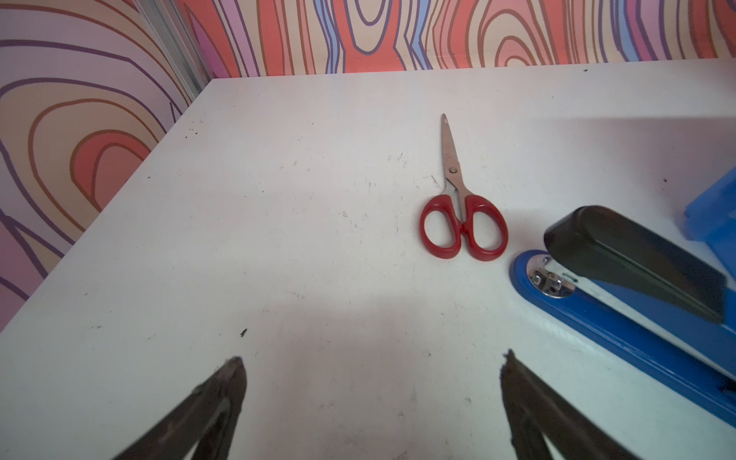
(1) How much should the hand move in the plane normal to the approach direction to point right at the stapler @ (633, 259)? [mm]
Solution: 119 mm right and 23 mm up.
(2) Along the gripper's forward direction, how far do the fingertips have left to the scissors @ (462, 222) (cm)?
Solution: 12.0 cm.
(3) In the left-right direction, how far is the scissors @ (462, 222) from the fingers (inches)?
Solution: 2.9 in right.
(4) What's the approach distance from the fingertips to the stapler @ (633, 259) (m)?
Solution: 0.034 m.
